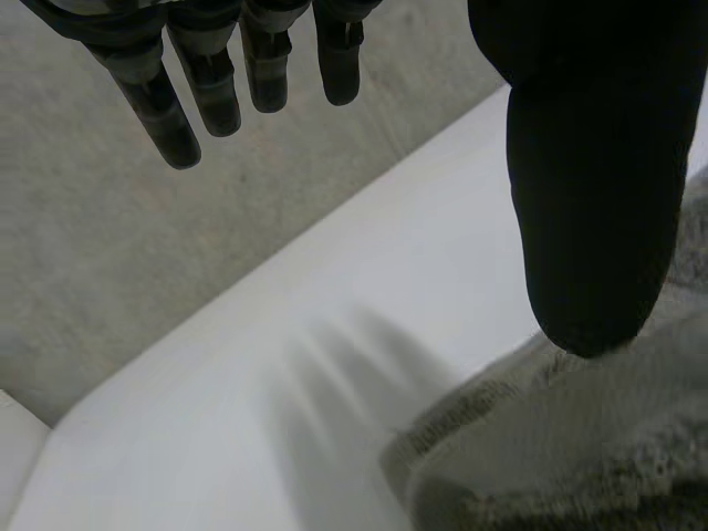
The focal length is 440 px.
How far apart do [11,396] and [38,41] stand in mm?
386

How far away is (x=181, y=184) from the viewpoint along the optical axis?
1.701 ft

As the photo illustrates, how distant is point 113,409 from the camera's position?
0.443 metres

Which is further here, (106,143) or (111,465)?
(106,143)

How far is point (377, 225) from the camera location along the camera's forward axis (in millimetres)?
488

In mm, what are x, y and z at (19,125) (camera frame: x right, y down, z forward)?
(-348, -149, 447)

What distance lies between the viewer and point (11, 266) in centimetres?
46.9

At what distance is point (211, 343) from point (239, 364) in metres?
0.083

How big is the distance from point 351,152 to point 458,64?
0.688 feet

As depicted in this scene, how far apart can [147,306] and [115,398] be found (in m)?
0.116

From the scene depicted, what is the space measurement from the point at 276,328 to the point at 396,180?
27.0 centimetres

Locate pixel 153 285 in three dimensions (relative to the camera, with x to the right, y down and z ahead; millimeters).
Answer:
(-247, 21, 530)

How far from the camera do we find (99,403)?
48.3cm

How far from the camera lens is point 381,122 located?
59.9 cm

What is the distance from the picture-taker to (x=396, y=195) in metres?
0.528

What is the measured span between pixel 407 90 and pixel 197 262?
0.368m

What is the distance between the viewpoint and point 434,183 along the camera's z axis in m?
0.503

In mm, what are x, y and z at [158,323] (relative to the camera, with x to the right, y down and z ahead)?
(-245, 68, 540)

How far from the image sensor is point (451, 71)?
2.048 ft

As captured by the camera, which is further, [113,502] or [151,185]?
[151,185]

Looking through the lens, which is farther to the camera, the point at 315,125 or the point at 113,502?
the point at 315,125
